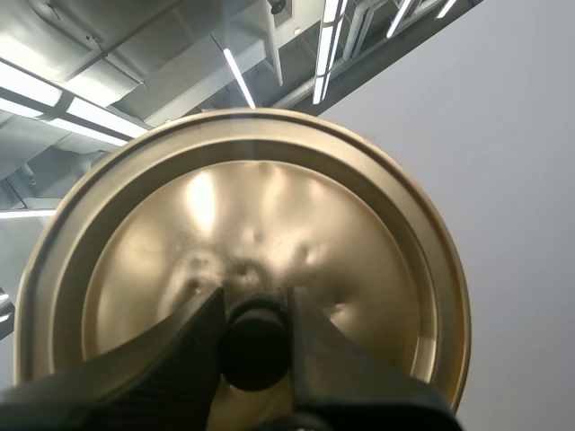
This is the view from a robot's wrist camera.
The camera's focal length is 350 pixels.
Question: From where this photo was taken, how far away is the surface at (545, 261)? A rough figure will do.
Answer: 41 centimetres

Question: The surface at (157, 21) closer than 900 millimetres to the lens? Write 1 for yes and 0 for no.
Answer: 0

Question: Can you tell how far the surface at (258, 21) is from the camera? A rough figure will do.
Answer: 245 centimetres

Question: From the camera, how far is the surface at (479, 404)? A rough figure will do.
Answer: 43 centimetres

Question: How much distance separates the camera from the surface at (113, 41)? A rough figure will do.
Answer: 204 centimetres

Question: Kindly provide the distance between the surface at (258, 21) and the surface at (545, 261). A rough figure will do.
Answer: 254 centimetres

